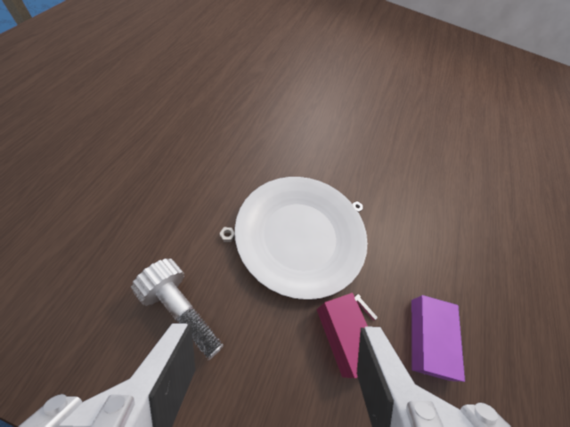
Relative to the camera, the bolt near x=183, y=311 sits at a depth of 0.272 meters.
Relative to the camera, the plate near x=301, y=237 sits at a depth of 0.363 meters.
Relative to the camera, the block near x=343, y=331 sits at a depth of 0.281 meters.
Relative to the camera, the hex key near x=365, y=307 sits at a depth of 0.328 meters.
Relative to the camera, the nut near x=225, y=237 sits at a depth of 0.343 meters.
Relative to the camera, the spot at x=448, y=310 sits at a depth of 0.323 meters.
